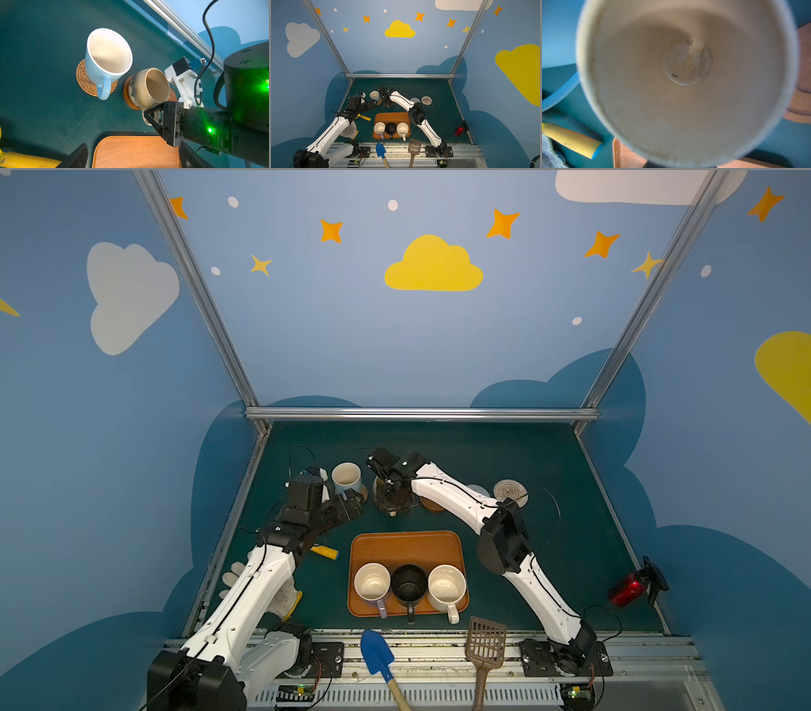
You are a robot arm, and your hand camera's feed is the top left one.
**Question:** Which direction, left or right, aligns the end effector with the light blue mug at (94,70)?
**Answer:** Left

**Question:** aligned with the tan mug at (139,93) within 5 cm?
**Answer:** Yes

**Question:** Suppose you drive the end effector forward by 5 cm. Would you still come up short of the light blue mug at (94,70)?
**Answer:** Yes

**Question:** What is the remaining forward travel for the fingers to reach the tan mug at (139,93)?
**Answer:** 131 mm

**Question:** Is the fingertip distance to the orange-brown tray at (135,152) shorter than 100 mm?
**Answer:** No

